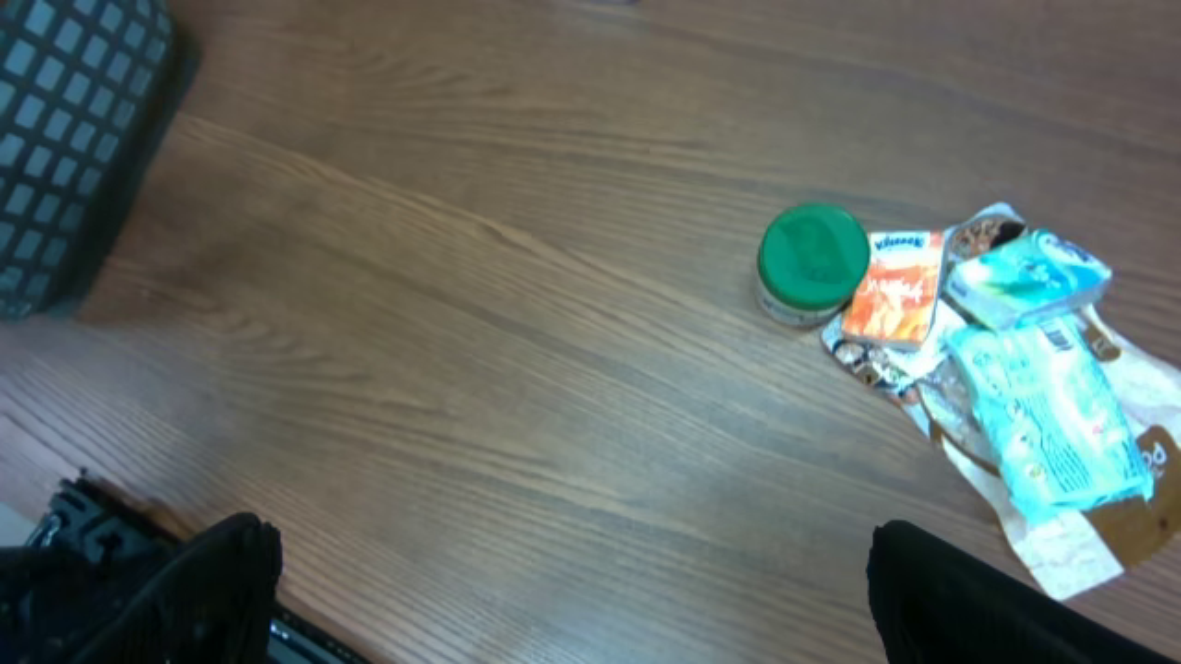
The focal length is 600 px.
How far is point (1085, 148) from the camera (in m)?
0.420
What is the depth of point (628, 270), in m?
0.480
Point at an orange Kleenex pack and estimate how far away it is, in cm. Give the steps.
Location: (892, 310)
Endpoints: (883, 343), (907, 233)
Size in the image = √((907 − 883)² + (343 − 233)²) = 113 px
True size ≈ 7.5 cm
Depth = focal length × true size ÷ size in the image = 600 × 7.5 ÷ 113 = 39.8 cm
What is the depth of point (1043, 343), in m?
0.360
